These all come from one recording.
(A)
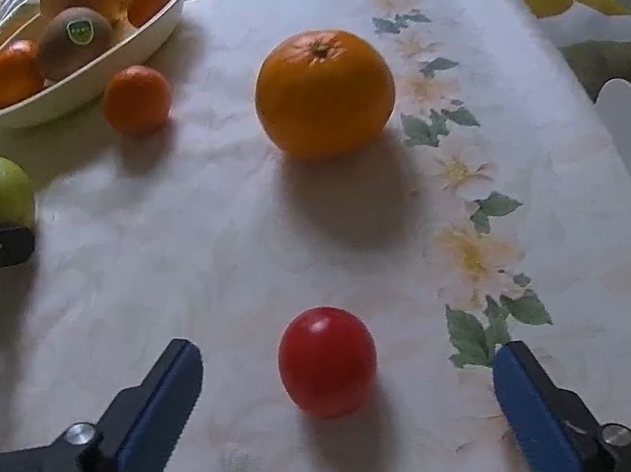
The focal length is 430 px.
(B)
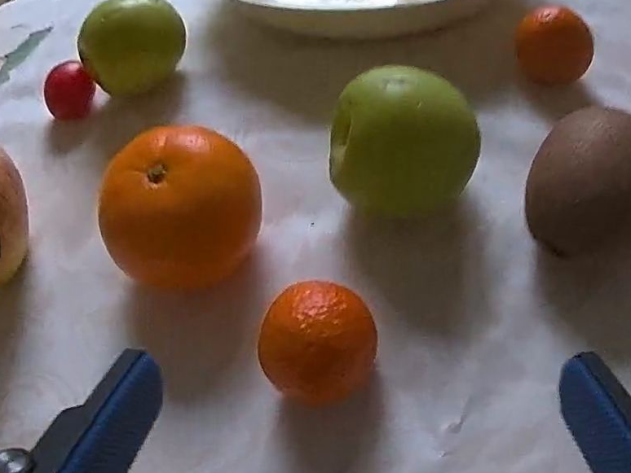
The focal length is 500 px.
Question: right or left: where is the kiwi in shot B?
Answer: right

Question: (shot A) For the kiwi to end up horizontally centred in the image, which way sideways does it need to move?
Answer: right

